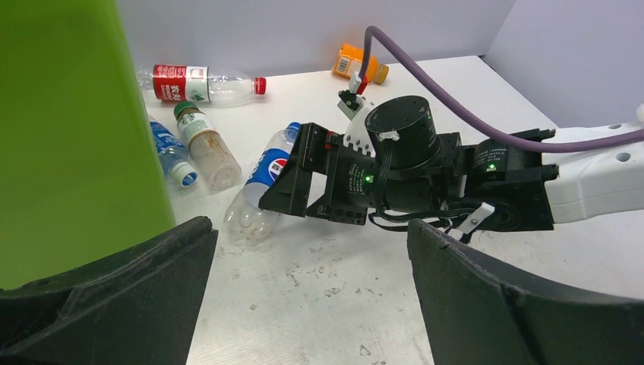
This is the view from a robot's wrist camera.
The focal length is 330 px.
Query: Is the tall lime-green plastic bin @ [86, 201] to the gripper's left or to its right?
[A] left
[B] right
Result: A
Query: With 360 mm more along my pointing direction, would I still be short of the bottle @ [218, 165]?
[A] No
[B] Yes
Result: A
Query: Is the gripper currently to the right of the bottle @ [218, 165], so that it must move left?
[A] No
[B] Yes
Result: B
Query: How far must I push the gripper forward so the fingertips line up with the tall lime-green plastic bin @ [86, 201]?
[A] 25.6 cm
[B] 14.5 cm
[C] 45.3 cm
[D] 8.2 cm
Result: D
